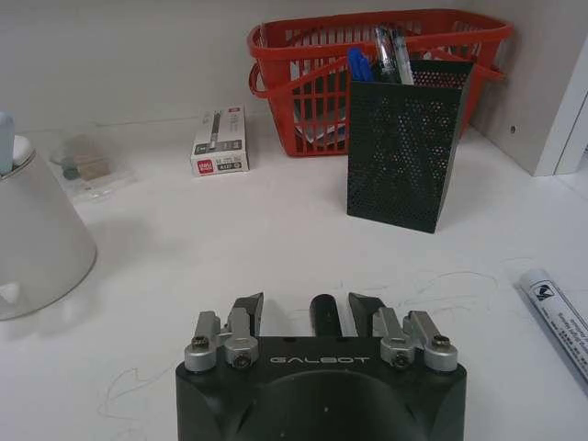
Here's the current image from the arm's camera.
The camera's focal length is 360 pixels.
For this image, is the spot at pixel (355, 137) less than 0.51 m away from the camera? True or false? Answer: True.
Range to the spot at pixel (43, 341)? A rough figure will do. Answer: ~0.22 m.
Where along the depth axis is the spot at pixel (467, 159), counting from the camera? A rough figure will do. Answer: ~0.37 m.
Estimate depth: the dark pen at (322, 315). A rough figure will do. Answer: ~0.20 m.
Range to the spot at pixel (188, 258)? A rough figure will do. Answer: ~0.27 m.
